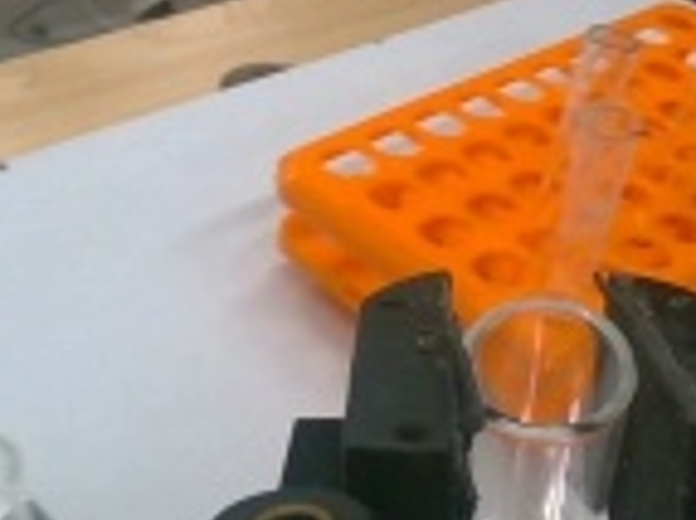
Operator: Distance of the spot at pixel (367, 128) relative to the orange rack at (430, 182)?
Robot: About 2.9 centimeters
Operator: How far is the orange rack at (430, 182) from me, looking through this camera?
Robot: About 35.8 centimeters
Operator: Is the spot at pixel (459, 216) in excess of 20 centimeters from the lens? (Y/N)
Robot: Y
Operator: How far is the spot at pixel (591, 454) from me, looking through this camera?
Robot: About 9.2 centimeters
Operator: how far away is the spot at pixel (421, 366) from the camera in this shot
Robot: About 9.2 centimeters
